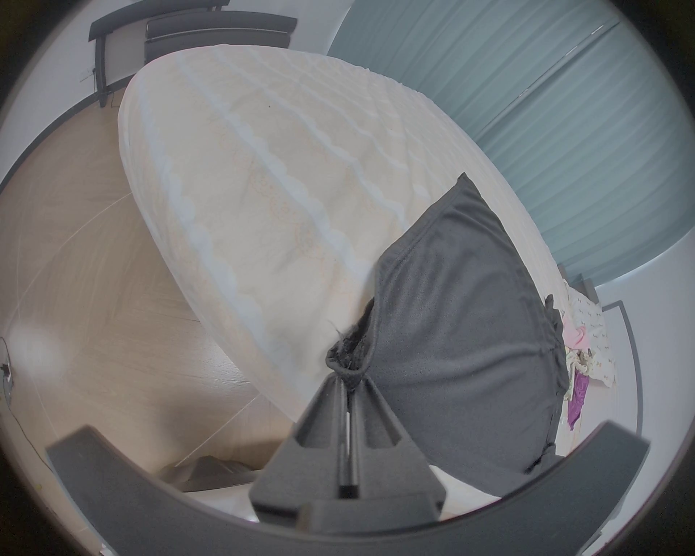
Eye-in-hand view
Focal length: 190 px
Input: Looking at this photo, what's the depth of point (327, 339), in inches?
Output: About 4.2in
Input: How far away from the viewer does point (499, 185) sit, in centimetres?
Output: About 57.5cm
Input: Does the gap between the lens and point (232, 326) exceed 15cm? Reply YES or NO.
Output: NO
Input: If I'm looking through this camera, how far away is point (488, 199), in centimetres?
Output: About 36.7cm
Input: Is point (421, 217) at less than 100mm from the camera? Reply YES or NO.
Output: NO
